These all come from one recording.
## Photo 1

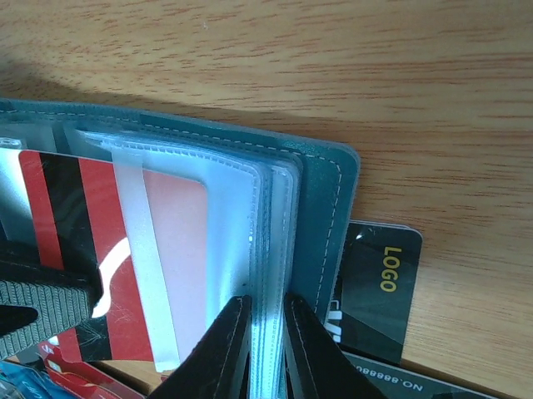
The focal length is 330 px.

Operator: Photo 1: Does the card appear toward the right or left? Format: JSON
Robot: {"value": "right"}
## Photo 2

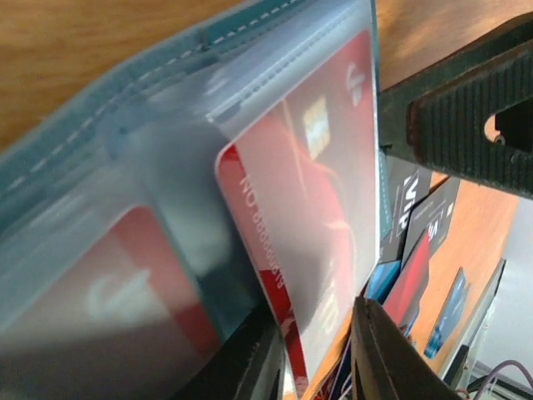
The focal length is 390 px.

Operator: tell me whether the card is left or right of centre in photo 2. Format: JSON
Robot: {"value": "left"}
